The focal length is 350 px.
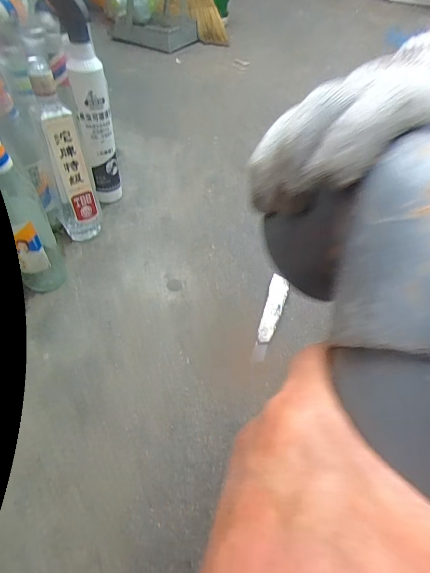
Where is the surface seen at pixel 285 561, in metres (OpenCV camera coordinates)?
(0.019, 0.073, 0.093)

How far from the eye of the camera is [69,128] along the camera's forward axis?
51.9 centimetres

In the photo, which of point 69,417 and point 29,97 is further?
point 29,97

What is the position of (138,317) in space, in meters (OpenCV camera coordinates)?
(-0.123, 0.050, 0.560)

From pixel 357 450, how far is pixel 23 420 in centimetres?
45.4

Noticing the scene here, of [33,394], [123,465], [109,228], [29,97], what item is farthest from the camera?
[109,228]

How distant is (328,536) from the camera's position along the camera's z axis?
0.311ft

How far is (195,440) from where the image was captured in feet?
1.446

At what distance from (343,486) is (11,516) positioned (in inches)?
16.37

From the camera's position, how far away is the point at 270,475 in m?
0.112

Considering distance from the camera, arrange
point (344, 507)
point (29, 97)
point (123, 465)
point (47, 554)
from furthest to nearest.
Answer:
point (29, 97), point (123, 465), point (47, 554), point (344, 507)

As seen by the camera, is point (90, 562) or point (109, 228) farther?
point (109, 228)

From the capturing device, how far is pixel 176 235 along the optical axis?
689 mm

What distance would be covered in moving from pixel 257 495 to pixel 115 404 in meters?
0.390

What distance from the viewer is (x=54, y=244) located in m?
0.581

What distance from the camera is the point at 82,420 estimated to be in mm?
445

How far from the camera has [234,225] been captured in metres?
0.723

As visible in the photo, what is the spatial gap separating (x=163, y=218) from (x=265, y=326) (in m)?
0.321

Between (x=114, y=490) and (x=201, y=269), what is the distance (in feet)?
1.200

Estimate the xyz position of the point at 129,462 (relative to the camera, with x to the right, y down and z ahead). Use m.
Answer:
(-0.103, 0.210, 0.419)

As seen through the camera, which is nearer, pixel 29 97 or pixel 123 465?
pixel 123 465

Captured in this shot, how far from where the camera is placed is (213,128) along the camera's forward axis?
1.067 meters

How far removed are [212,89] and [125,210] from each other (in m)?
0.757
